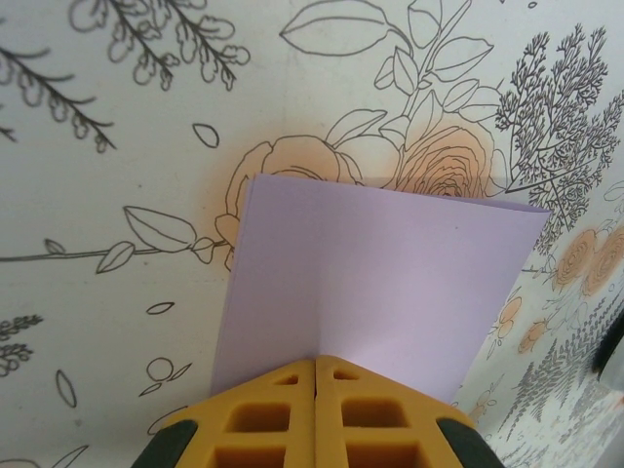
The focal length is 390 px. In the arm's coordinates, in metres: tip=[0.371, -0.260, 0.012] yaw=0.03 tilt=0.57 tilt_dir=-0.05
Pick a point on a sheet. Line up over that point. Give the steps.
Sheet: at (381, 278)
Going straight down, the gripper lands at: (311, 372)
Gap right in the picture ≈ 0.018 m
Gap up in the picture ≈ 0.023 m
Picture right, in the arm's axes = (cos(yaw), sin(yaw)) = (cos(0.03), sin(0.03)) = (1.000, 0.030)
Picture up, in the arm's axes = (-sin(yaw), cos(yaw)) = (-0.030, 1.000)
Move = gap right × picture right + gap up × picture up = 0.018 × (1.000, 0.030) + 0.023 × (-0.030, 1.000) = (0.017, 0.024) m
Goal = tip + move = (0.371, -0.260) + (0.017, 0.024) = (0.388, -0.236) m
Distance to move = √(0.017² + 0.024²) = 0.029 m
Lined up already (within 0.02 m)? 0.029 ≥ 0.02, so no
